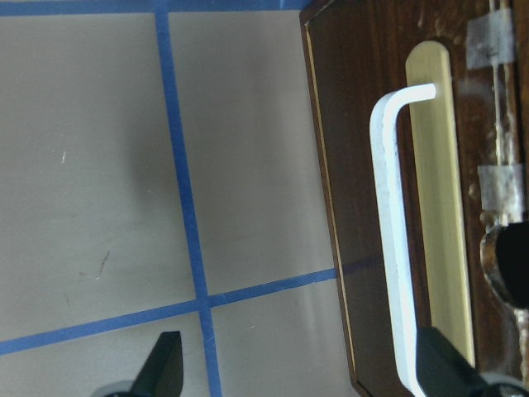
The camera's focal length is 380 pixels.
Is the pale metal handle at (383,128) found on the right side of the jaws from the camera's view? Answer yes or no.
yes
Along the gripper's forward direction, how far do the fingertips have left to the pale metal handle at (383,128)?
about 0.031 metres
